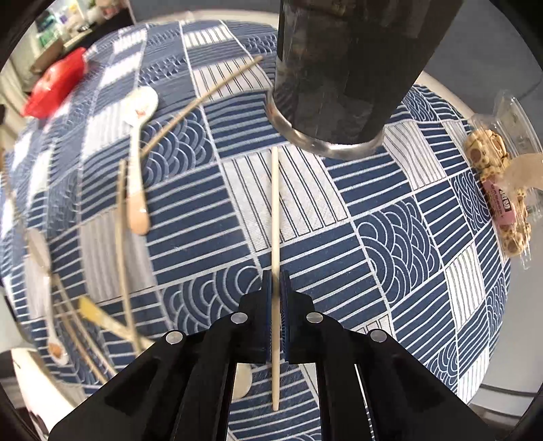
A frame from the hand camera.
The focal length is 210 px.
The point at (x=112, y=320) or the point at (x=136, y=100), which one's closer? That's the point at (x=112, y=320).
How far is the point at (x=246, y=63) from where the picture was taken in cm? Somewhere near 18.9 centimeters.
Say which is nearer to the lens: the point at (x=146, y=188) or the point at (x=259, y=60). The nearer one is the point at (x=146, y=188).
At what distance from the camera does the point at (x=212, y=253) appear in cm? Around 13.4 centimeters.
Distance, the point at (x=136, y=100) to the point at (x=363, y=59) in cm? approx 20.9 centimeters
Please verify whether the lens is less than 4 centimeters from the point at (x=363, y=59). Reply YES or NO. NO.
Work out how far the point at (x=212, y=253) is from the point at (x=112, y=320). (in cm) About 10.2 centimeters.
